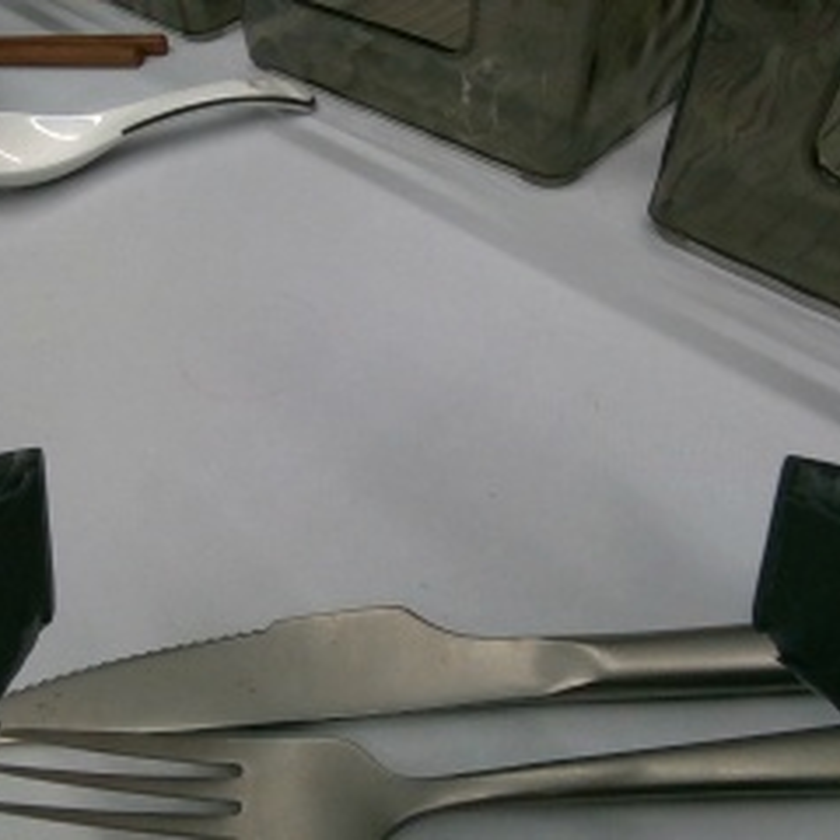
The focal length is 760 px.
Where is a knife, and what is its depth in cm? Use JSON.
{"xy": [355, 663], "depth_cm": 14.1}
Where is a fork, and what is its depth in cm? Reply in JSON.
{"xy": [302, 789], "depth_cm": 12.7}
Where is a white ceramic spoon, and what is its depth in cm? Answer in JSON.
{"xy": [1, 148], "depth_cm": 25.8}
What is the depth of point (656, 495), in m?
0.156
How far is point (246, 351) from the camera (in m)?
0.198
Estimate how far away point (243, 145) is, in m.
0.263
